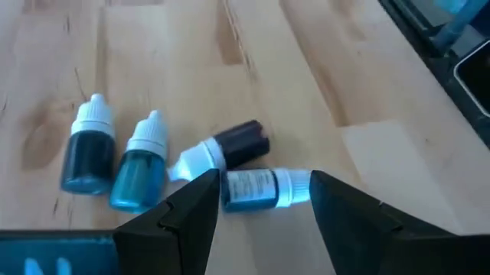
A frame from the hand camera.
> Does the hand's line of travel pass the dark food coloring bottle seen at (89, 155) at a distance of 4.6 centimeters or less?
No
